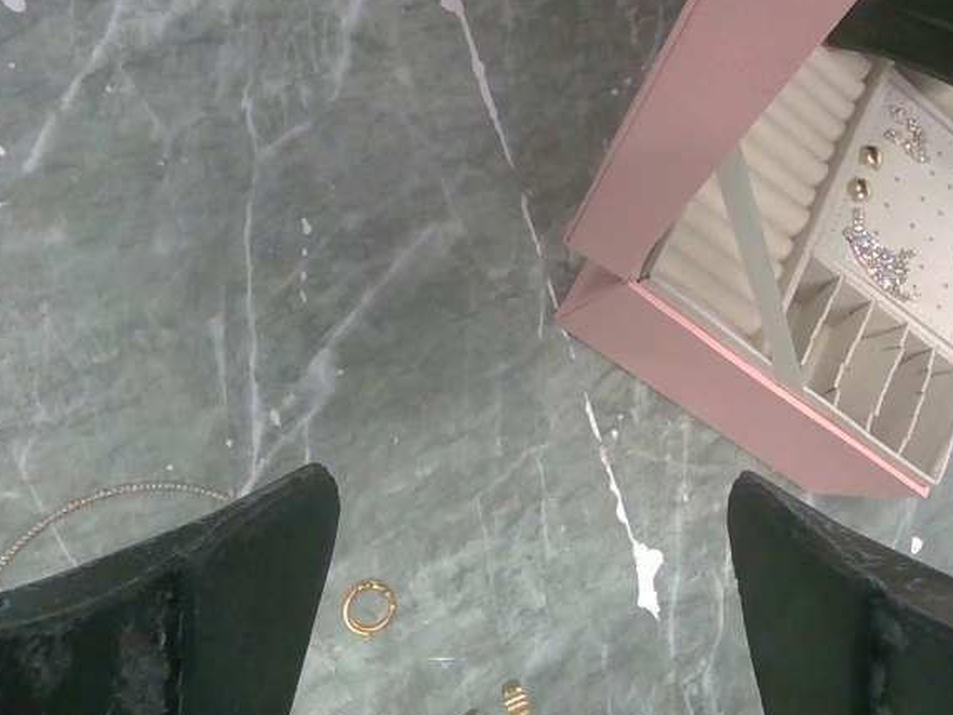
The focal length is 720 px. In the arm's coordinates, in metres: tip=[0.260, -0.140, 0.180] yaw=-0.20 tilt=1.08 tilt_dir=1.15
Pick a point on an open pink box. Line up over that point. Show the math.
Open pink box: pixel (722, 367)
Going straight down, the gripper lands at: (393, 491)
Error right in the image: about 0.121 m
Error up in the image: about 0.052 m
Image right, in the arm's axes = (cos(yaw), sin(yaw)) = (cos(-0.20), sin(-0.20)) = (0.980, -0.199)
Image up, in the arm's axes = (-sin(yaw), cos(yaw)) = (0.199, 0.980)
Move = error right * image right + error up * image up = 0.121 * (0.980, -0.199) + 0.052 * (0.199, 0.980) = (0.129, 0.027) m
New position = tip + move = (0.260, -0.140) + (0.129, 0.027) = (0.389, -0.113) m
Length of the move = sqrt(0.129^2 + 0.027^2) = 0.132 m
Lined up to begin with (within 0.02 m)? 0.132 >= 0.02, so no
